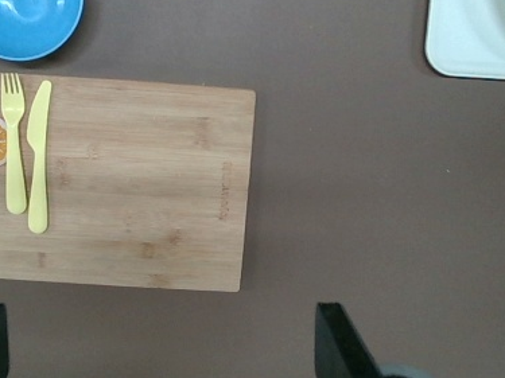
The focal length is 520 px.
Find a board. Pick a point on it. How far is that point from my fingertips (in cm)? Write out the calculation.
Where the fingertips would meet: pixel (162, 314), depth ≈ 16.4 cm
Board: pixel (123, 186), depth ≈ 59.2 cm
Ahead = object depth - fingertip depth = 59.2 - 16.4 = 42.8 cm
Right of the fingertips ≈ -7.2 cm
Down from the fingertips ≈ 1.6 cm
Distance = √(ahead² + right² + down²) = √(42.8² + (-7.2)² + 1.6²) = 43.4 cm
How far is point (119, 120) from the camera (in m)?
0.585
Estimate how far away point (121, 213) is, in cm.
59.5
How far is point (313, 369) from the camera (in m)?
0.631
